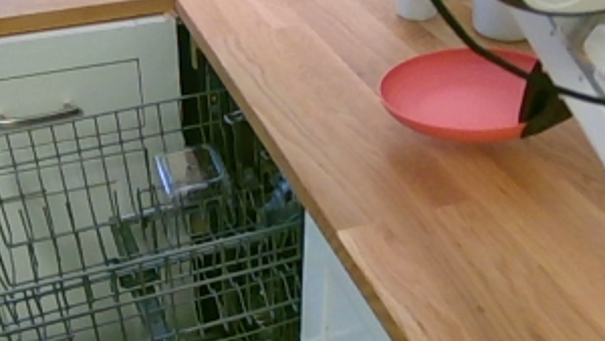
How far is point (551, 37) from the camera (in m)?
0.628
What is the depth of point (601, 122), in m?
0.595
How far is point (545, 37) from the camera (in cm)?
63.6
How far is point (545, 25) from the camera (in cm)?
63.2
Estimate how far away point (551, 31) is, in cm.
62.6
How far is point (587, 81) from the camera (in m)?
0.599
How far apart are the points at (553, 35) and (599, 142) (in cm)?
9.3
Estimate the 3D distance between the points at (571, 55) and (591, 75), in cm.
2.4
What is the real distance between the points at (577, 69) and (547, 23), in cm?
4.8
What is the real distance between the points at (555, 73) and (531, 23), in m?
0.048
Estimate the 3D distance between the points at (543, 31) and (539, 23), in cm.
0.8
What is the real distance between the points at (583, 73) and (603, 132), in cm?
4.7
